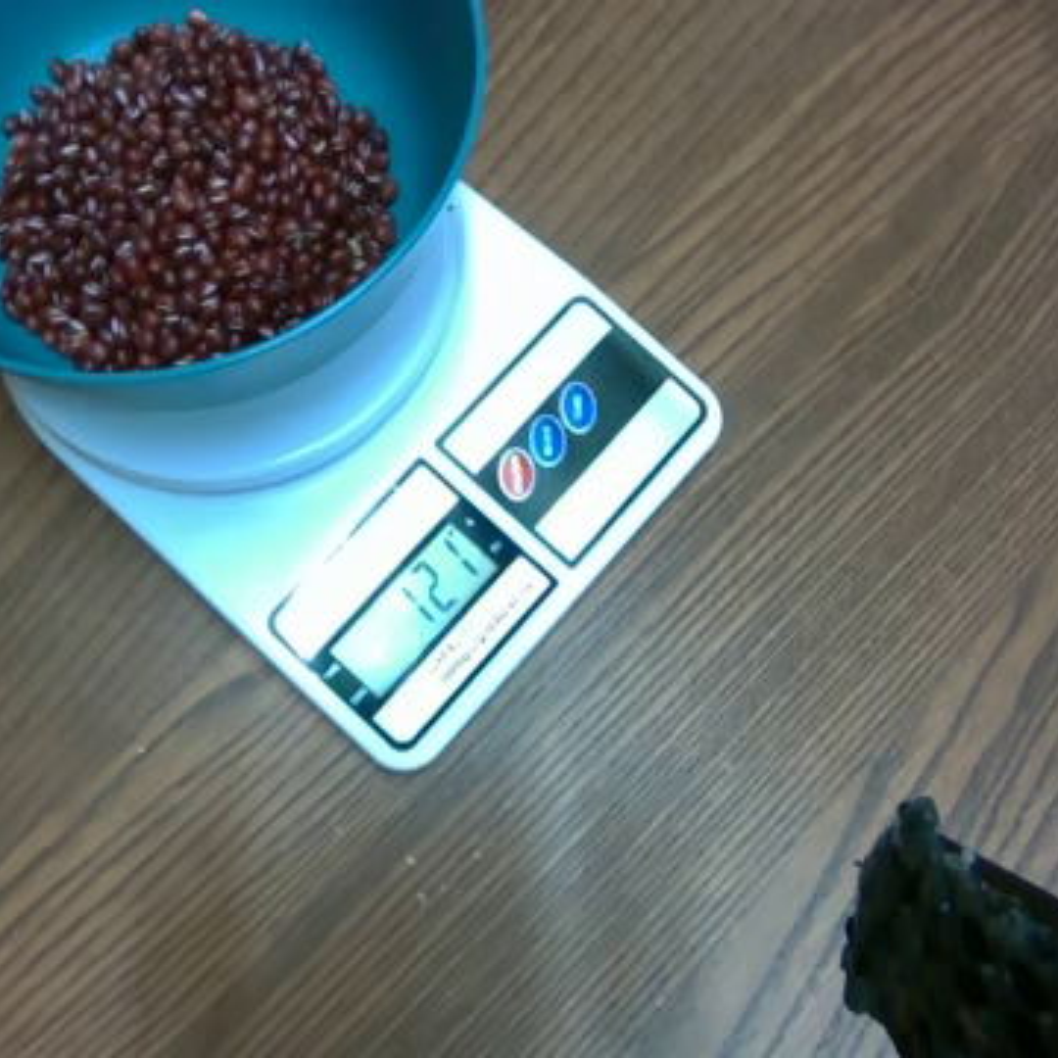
**i need the depth for the scale
(A) 562 mm
(B) 141 mm
(C) 282 mm**
C

**47 mm wide hole, the display pass or not
(A) Yes
(B) No**
A

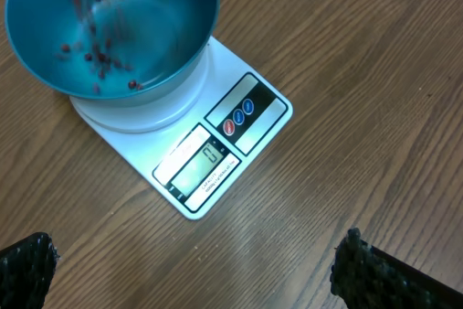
**i need the depth for the display
(A) 280 mm
(B) 1252 mm
(C) 2648 mm
(D) 592 mm**
A

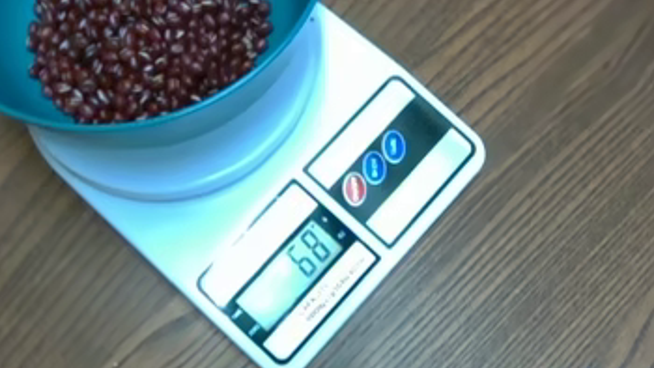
**i need the depth for the scale
(A) 552 mm
(B) 282 mm**
B

